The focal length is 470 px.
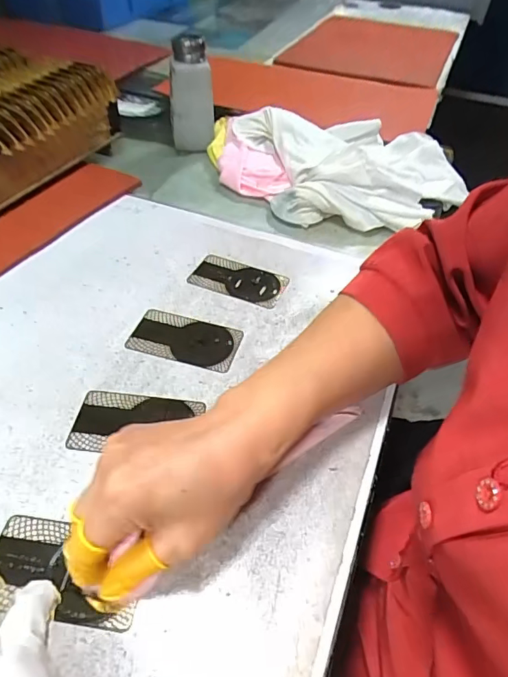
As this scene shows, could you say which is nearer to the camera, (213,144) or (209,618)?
(209,618)

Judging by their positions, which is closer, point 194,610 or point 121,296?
point 194,610

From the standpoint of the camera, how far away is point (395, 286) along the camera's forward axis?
296 millimetres

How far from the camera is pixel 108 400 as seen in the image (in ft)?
1.10

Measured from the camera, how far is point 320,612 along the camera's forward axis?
245 millimetres

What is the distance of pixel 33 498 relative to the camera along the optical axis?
0.28 metres

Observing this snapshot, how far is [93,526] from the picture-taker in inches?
8.42

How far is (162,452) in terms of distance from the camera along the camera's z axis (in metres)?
0.23

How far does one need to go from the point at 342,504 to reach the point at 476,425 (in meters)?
0.12

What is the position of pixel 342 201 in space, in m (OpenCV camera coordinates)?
(0.097, -0.149, 0.510)

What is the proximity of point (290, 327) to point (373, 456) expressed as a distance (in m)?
0.13

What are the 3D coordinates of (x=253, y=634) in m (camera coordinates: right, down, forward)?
(0.000, 0.150, 0.238)

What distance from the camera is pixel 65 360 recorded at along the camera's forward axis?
360 mm

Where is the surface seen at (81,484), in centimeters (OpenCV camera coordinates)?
(-10.7, 9.0, 29.0)

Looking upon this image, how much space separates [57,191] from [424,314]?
41.1cm

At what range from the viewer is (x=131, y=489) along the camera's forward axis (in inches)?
8.50

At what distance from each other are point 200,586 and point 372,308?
189 millimetres

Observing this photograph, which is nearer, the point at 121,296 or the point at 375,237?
the point at 121,296

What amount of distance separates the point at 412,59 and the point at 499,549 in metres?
1.14

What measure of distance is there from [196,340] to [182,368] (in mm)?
32

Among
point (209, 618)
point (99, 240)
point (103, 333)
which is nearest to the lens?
point (209, 618)

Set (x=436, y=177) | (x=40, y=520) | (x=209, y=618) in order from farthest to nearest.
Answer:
(x=436, y=177), (x=40, y=520), (x=209, y=618)

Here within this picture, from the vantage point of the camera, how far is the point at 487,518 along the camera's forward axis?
0.585 feet
